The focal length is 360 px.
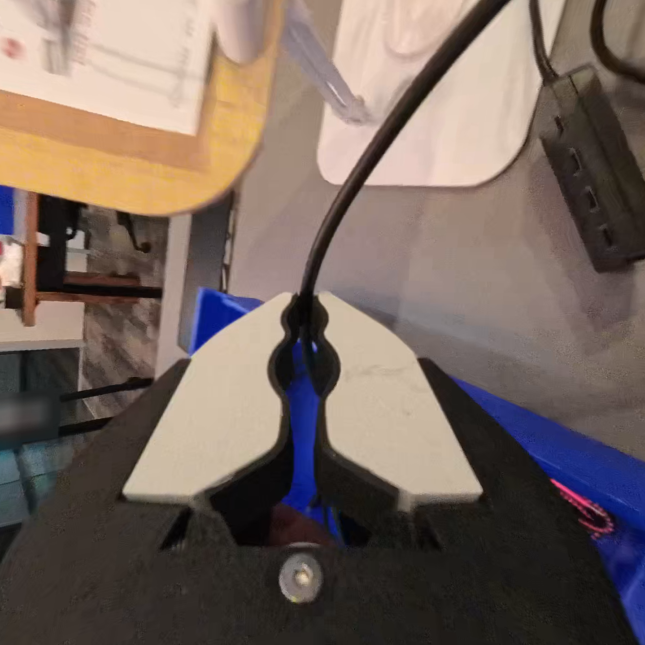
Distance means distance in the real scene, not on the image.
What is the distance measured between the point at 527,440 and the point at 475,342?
0.327 ft

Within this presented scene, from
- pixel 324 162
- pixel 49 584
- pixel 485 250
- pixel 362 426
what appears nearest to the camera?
pixel 49 584

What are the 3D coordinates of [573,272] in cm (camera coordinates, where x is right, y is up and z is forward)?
(13.6, 2.7, 20.5)

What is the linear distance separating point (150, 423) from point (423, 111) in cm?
26.9

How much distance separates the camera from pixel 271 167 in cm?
37.4

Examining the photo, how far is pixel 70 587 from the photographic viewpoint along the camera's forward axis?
0.05m

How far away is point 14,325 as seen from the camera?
3.21m

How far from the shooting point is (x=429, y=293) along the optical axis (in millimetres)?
261

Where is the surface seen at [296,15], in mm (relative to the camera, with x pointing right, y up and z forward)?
(-12, 135, 160)

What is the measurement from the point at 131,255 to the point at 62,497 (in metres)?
3.07

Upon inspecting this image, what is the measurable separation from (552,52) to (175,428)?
0.886 ft

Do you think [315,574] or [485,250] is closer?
[315,574]

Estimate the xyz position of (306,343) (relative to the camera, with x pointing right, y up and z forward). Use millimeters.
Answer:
(-7, -8, 141)

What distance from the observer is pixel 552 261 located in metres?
0.21

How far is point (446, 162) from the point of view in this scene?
246mm

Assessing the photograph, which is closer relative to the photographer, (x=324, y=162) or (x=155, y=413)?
(x=155, y=413)

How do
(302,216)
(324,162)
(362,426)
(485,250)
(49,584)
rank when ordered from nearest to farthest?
1. (49,584)
2. (362,426)
3. (485,250)
4. (324,162)
5. (302,216)

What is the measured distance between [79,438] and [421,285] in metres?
4.58

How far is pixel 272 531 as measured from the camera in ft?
0.48

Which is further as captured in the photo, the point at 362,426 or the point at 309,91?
the point at 309,91

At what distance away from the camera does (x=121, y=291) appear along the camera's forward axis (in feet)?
5.90

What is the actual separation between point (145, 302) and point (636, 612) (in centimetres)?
277.4

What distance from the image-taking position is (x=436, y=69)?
0.09 meters
